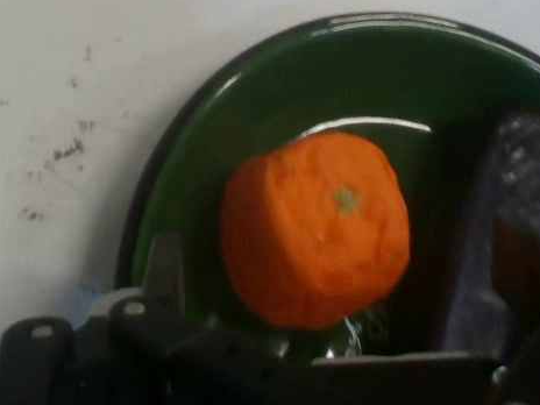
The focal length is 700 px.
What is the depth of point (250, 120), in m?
0.268
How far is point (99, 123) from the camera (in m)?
0.263
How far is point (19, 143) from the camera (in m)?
0.253
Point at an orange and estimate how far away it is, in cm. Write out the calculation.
Location: (314, 232)
Edge pixels: (223, 263), (405, 202)
Size in the image = √((405 − 223)² + (263 − 202)²) = 192 px
Physical size ≈ 6.5 cm
Depth = focal length × physical size / size in the image = 700 × 6.5 / 192 = 23.7 cm
